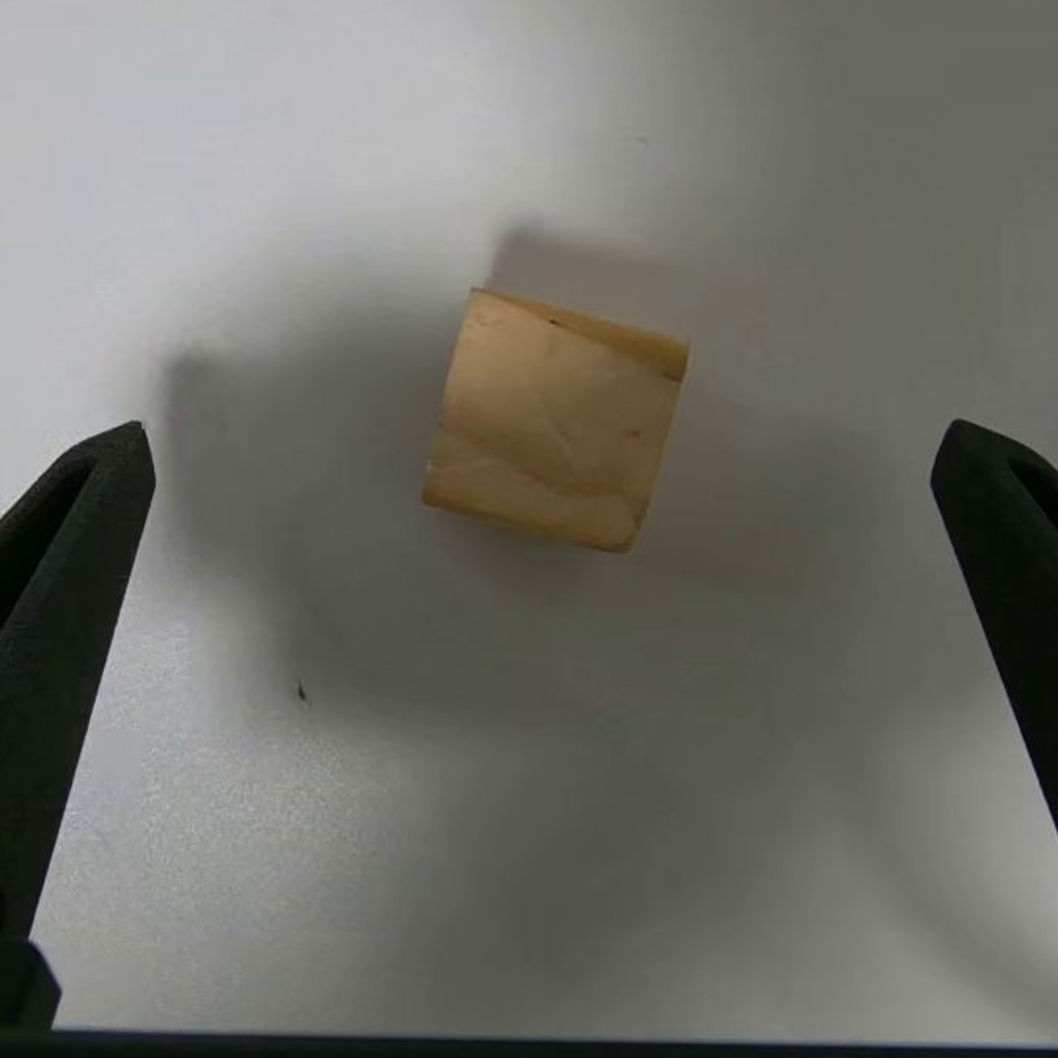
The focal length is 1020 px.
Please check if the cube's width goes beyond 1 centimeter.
yep
